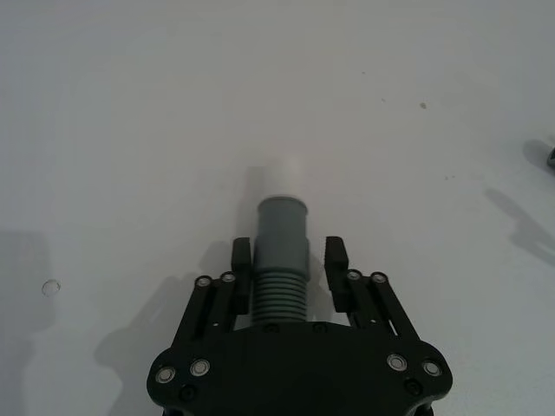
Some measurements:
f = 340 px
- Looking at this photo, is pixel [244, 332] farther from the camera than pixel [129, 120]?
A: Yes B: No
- B
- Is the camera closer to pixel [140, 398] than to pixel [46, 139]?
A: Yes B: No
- A
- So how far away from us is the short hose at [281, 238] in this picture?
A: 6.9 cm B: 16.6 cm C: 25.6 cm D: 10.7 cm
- B
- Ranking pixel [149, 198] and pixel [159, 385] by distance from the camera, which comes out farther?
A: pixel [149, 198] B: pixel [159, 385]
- A
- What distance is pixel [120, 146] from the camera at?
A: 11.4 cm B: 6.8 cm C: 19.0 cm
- C
